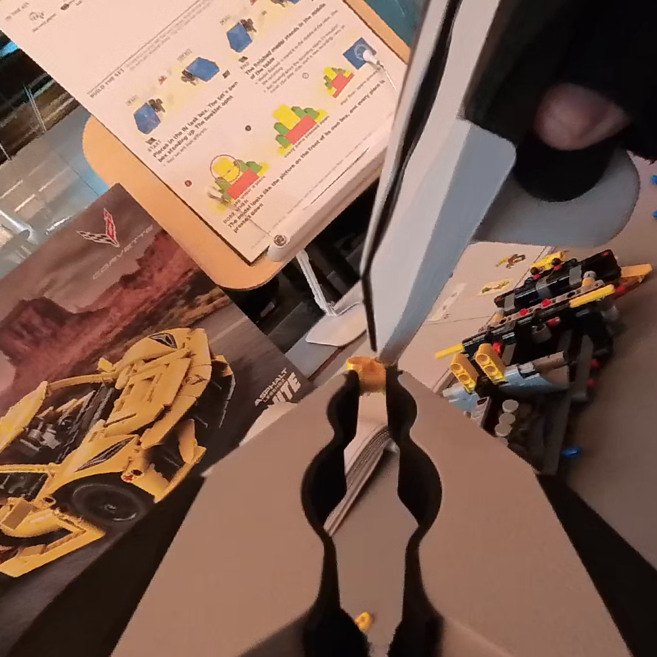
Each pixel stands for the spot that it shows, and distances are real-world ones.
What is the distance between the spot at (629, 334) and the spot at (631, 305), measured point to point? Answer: 2.9 centimeters
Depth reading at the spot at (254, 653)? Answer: 6.0 centimeters
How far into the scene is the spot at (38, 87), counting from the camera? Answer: 435.1 centimeters
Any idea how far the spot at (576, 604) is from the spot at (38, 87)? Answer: 502.0 centimeters
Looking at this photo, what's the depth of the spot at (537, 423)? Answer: 25.9 centimeters
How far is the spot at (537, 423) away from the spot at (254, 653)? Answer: 23.2 centimeters
